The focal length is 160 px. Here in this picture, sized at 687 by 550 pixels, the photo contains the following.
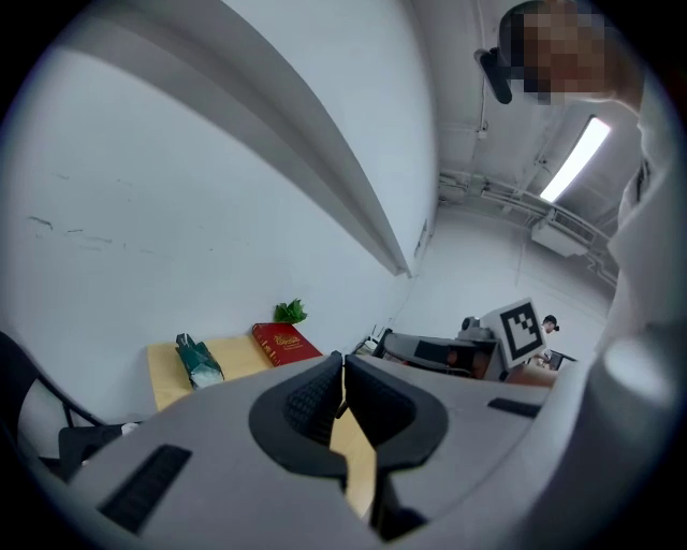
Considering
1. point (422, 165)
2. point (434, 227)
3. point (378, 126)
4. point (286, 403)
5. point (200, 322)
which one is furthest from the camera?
point (434, 227)

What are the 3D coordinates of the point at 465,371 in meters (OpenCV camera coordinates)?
(0.144, 0.114, 0.148)

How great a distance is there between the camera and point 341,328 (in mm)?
1349

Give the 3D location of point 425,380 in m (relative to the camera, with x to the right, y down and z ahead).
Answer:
(0.041, 0.053, 0.068)

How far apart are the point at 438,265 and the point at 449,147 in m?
1.908

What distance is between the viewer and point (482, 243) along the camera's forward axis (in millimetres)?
2412

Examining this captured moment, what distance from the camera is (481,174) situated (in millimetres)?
1728

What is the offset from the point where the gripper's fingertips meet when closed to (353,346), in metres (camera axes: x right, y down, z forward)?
(0.114, 0.806, 1.746)

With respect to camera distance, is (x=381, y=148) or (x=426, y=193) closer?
(x=381, y=148)

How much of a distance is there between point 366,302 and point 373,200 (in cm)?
110.0

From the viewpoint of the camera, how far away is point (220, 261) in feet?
1.351

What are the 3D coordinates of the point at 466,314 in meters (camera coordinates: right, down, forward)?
(2.041, 0.650, 2.282)

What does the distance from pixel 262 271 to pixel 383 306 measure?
2069 millimetres

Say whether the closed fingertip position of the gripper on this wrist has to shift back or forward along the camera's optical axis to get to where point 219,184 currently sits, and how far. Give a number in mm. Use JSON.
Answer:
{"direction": "forward", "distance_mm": 222}

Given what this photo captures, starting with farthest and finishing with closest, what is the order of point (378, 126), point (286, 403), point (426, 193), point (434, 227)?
point (434, 227) > point (426, 193) > point (378, 126) > point (286, 403)

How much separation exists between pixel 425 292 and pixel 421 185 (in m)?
1.902

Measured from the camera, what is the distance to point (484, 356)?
0.454ft

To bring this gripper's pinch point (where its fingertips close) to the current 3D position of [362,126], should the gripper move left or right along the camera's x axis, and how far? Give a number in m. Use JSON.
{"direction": "right", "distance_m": 0.057}

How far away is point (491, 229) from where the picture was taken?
2381 mm

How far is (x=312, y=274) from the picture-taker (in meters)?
0.794

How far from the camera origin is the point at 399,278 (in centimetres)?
250.4

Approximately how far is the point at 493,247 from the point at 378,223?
110.18 inches

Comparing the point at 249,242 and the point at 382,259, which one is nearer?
the point at 249,242

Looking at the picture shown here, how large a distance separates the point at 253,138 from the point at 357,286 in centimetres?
114.6

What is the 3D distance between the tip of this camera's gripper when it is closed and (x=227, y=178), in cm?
50.3

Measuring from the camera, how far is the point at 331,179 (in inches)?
25.57
